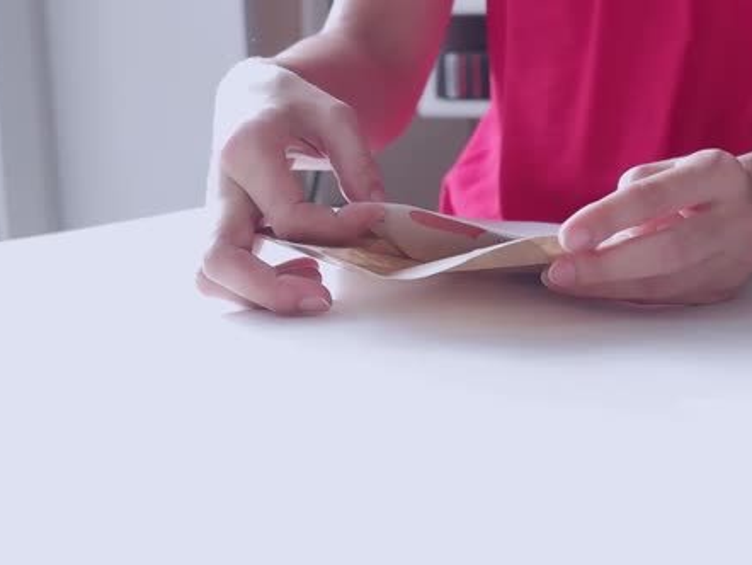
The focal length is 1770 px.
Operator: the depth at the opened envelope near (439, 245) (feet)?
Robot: 2.9
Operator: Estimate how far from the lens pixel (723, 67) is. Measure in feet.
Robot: 3.9
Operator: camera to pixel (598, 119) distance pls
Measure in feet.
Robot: 4.1
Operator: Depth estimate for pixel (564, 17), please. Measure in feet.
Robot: 4.0
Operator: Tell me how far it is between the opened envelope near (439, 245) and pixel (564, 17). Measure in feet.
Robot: 1.3
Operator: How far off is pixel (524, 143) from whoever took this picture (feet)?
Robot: 4.1
